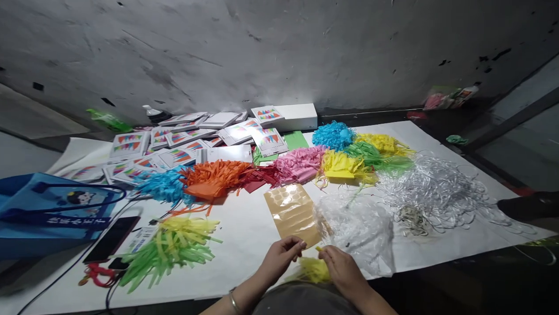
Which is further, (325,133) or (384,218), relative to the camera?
(325,133)

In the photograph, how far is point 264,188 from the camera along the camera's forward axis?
66.3cm

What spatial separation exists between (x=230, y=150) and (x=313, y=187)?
51.5 cm

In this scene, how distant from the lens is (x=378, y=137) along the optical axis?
0.728m

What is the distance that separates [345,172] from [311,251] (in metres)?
0.380

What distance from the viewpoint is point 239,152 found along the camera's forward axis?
83.0cm

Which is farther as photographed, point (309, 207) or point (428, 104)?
point (428, 104)

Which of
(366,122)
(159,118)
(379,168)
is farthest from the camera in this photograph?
(159,118)

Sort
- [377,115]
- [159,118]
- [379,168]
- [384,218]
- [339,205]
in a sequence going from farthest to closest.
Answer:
[159,118]
[377,115]
[379,168]
[339,205]
[384,218]

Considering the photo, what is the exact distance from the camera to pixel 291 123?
0.885m

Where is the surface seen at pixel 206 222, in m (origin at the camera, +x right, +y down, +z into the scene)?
(-0.268, 0.322, 0.607)

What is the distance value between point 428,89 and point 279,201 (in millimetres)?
1332

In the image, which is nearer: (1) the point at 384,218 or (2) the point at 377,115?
(1) the point at 384,218

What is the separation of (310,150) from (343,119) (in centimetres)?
55.5

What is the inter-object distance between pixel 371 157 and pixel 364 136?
213 millimetres

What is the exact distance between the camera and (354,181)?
0.576 metres

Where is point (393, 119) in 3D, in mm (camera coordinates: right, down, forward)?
(807, -362, 845)

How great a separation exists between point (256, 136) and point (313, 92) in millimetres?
528

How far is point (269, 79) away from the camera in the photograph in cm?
85.3

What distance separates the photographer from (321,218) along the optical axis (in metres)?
0.489

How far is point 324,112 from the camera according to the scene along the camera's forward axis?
1.024 m

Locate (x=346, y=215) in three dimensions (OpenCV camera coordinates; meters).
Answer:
(0.244, 0.282, 0.472)

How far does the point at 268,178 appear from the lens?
681 millimetres
